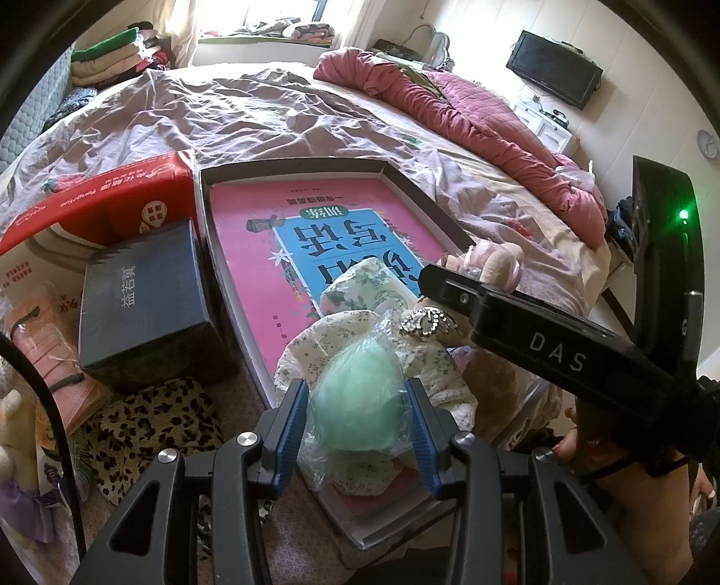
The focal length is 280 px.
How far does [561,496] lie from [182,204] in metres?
0.21

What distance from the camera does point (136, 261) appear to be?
0.11 m

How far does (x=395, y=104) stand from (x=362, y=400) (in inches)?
40.46

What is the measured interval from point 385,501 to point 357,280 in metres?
0.13

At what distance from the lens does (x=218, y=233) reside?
0.20m

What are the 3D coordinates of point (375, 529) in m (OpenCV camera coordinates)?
(0.008, 0.100, 0.100)

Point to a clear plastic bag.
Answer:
(360, 405)

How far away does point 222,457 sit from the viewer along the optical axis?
0.06 metres

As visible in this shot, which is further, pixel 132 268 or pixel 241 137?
pixel 241 137

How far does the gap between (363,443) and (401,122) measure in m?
0.83

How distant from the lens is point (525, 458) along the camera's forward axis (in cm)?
6.5

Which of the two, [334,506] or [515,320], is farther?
[334,506]

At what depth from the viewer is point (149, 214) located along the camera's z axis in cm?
12.0

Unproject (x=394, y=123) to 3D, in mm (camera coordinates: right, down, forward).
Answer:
(100, -515, 613)

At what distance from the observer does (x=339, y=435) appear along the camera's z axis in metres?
0.10

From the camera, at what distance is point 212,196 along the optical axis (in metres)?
0.21

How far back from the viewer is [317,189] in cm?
27.3

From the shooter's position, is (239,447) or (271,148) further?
(271,148)
